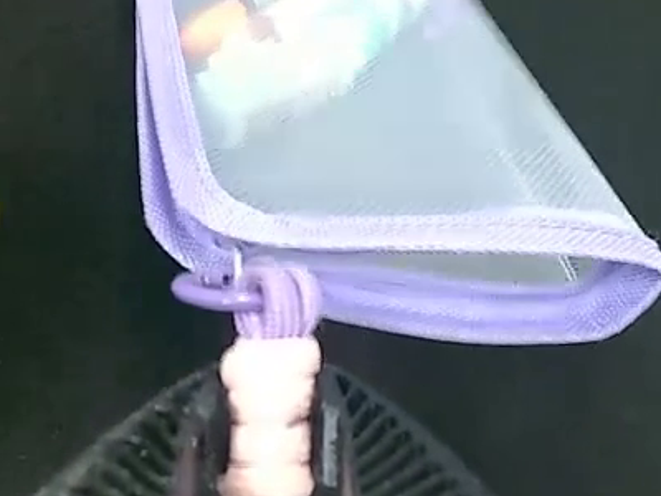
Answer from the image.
direct distance the point at (546, 381)–the stationery at (296, 9) (millimeters)	189
direct distance the point at (187, 437)–the point at (445, 394) (millimeters)	218
direct distance the point at (531, 27)–the point at (643, 90) (millimeters)	65
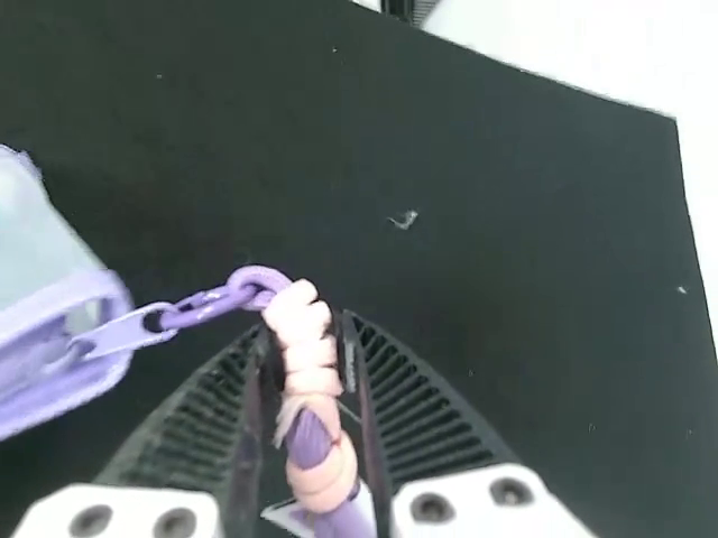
direct distance the point at (388, 176)–the point at (603, 400) (millimeters)	216
direct distance the point at (85, 432)–the point at (664, 198) (millimeters)	463
direct distance the point at (533, 91)–the point at (242, 367) (millimeters)	394
